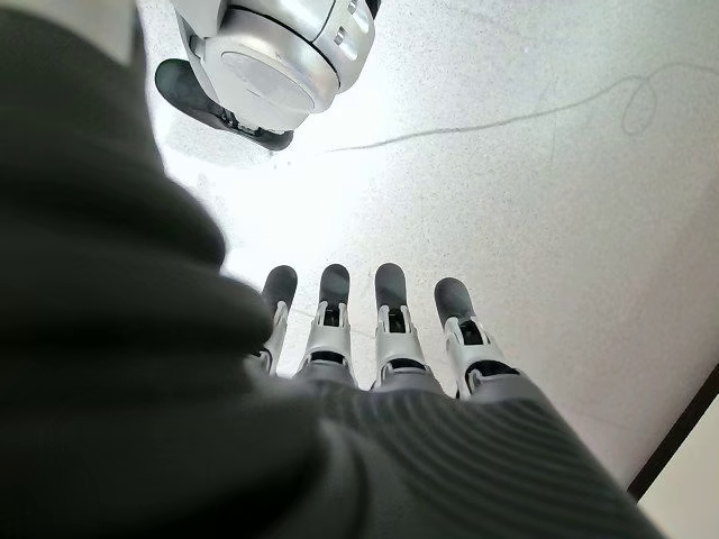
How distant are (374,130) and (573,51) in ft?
0.99

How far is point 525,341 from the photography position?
0.56m

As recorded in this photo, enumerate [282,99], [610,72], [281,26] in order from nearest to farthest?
[281,26] < [282,99] < [610,72]

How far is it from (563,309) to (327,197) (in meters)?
0.43

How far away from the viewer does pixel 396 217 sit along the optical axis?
490mm

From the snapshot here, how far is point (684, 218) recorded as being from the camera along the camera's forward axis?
1.693 feet

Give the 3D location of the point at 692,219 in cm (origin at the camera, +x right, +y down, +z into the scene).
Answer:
(57.9, -8.4, 51.7)

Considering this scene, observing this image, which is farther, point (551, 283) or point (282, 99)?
point (551, 283)

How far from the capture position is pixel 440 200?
49.3 centimetres

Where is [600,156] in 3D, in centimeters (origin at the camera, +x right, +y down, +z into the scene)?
(40.1, -17.2, 49.0)

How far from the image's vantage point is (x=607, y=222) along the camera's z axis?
0.51m

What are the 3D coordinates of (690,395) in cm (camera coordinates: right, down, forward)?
(68.1, 23.4, 60.8)

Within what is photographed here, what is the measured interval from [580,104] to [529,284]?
10.62 inches

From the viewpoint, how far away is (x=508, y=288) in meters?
0.53

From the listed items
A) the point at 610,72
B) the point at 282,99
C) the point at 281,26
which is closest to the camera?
the point at 281,26

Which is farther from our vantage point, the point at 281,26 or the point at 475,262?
the point at 475,262

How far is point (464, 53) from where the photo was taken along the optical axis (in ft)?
1.47

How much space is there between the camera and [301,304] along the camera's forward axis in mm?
503

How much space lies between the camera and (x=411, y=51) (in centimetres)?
44.0

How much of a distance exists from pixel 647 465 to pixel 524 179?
1.978ft

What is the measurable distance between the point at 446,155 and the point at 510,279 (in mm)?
222

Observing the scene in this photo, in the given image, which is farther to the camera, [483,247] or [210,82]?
[483,247]

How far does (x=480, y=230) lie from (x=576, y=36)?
0.960 ft
